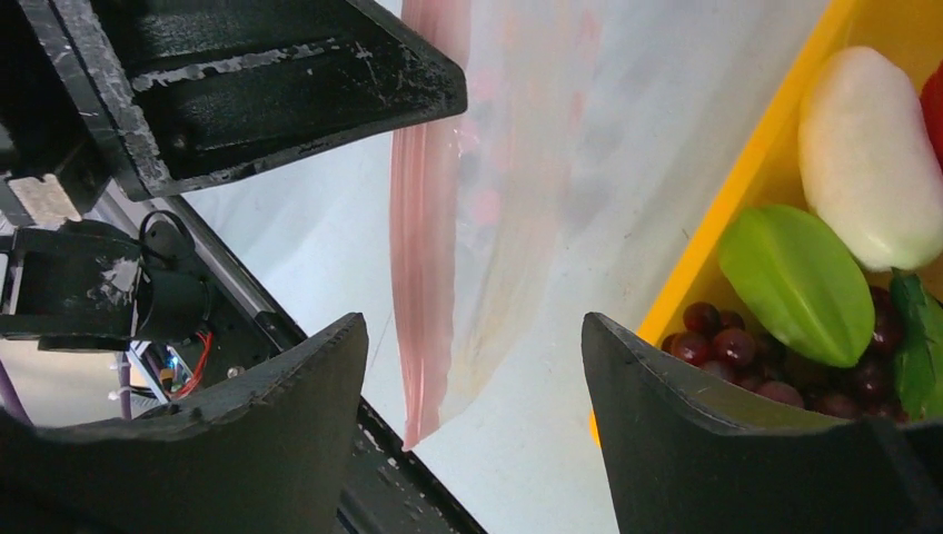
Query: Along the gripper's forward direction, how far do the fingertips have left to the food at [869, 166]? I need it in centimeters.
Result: 11.9
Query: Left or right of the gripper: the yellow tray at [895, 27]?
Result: right
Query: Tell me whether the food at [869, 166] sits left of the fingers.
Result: no
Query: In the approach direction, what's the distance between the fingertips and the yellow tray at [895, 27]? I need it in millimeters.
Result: 232
